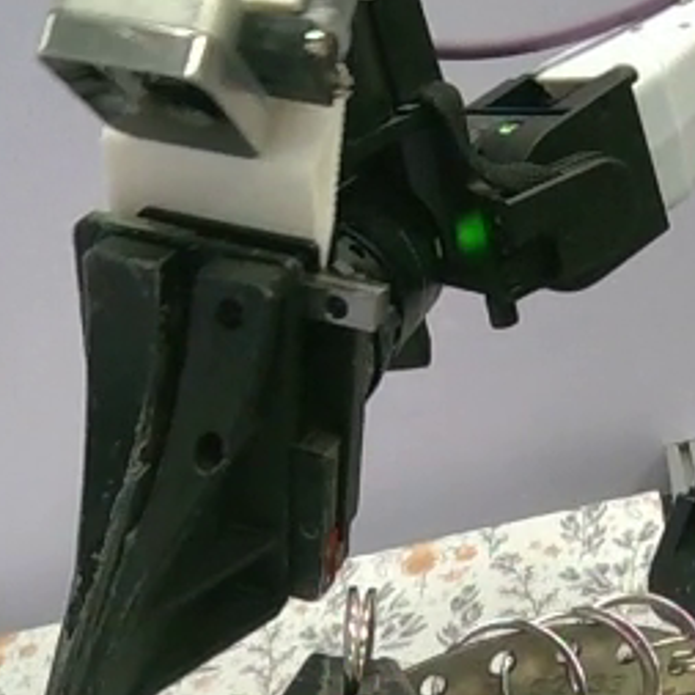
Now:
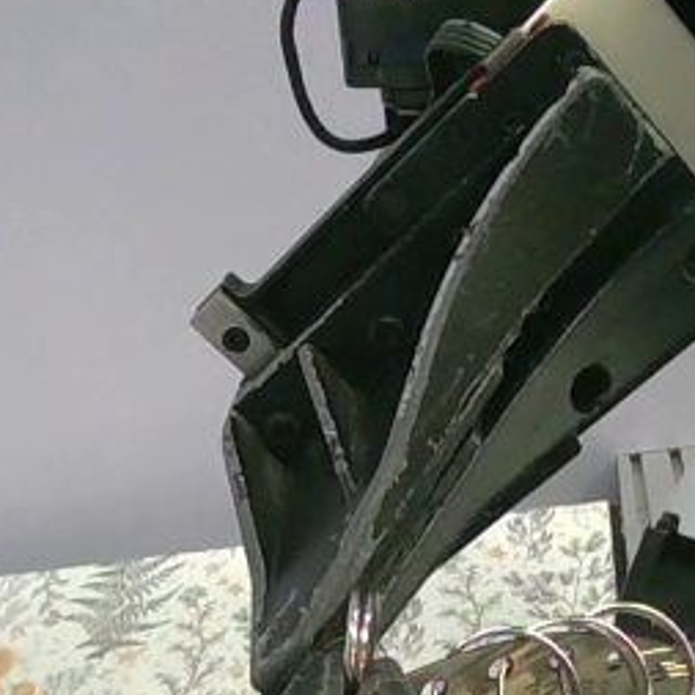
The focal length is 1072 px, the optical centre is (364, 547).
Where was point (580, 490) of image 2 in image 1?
[632, 482]
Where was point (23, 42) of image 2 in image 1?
[57, 110]
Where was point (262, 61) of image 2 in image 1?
hidden
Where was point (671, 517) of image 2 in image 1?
out of view
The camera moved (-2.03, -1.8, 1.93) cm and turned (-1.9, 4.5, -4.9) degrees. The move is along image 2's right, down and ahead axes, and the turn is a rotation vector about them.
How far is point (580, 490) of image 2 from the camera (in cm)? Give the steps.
Same point in image 1: (632, 482)
Lens distortion: small
Corrected for the turn = (632, 482) rotated by (1.9, -4.5, 4.9) degrees = (551, 467)
Disparity in x = 551 - 580 = -29 px
Pixels from centre = 551 - 364 = 187 px
Depth = (focal length * move right - pixels from centre * move ahead) / disparity = (1072 * (-2.03) - 187 * 1.93) / (-29) = (-2176.16 - 360.91) / (-29) = -2537.07 / (-29) = 87.5 cm
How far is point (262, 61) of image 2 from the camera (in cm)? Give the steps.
Same point in image 1: hidden, so can't triangulate
Estimated depth: about 69.4 cm
